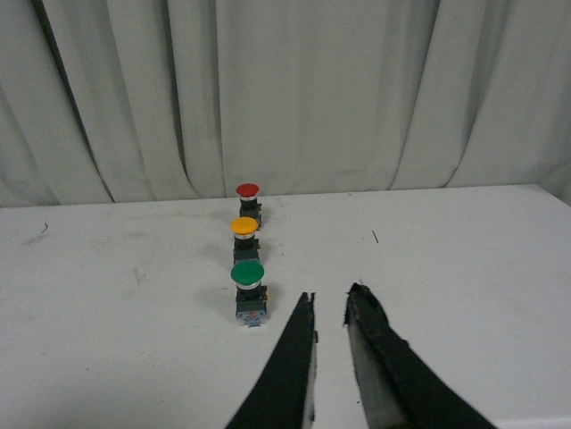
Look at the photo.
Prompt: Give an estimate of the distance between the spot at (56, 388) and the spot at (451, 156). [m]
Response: 0.71

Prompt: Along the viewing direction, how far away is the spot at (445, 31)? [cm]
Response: 55

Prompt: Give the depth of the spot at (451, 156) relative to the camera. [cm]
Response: 69

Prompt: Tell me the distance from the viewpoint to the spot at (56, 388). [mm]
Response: 372

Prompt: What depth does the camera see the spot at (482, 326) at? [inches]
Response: 17

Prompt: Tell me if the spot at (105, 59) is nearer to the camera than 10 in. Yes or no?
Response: no

